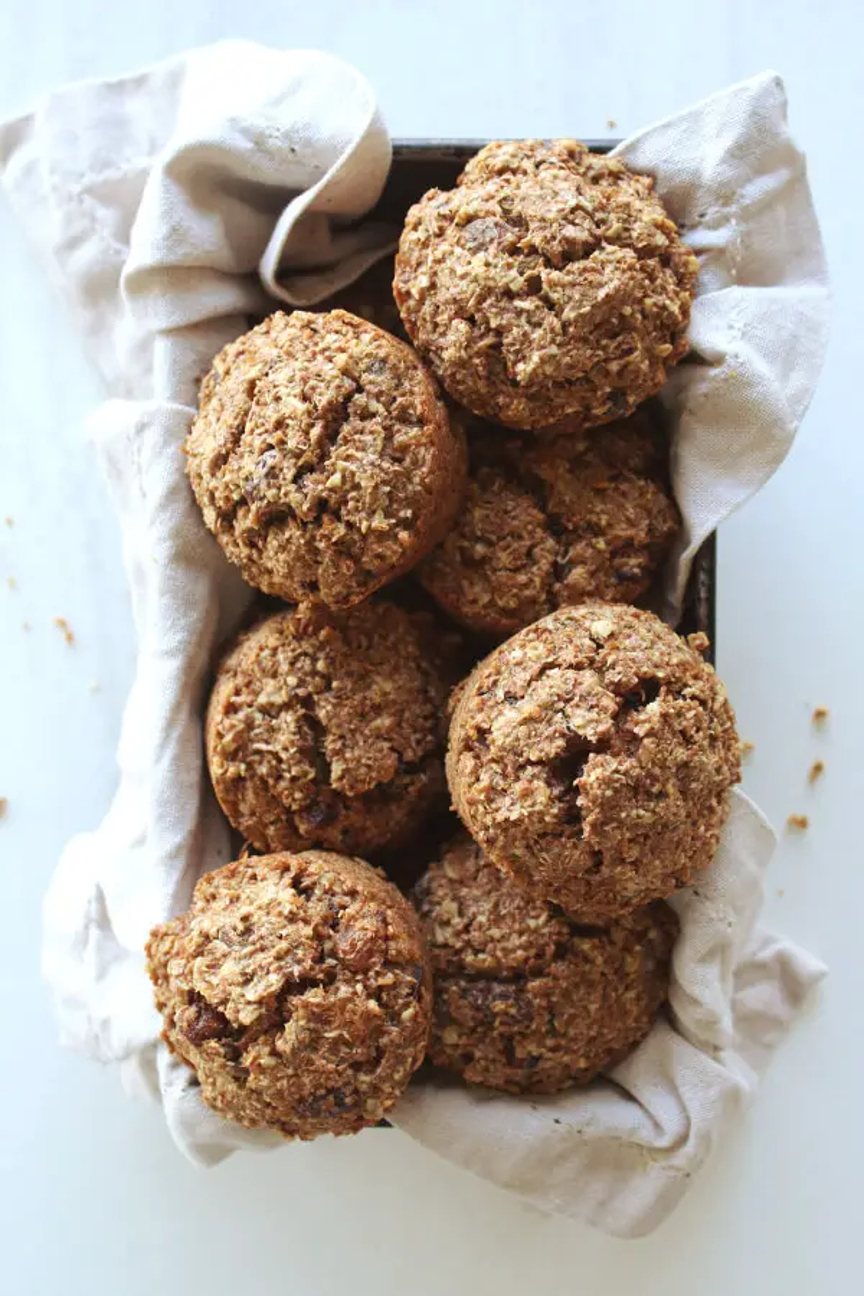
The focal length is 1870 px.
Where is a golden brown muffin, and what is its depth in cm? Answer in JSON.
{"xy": [594, 759], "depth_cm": 44.0}
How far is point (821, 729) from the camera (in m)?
0.57
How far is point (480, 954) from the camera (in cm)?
48.9
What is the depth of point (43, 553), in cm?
58.1
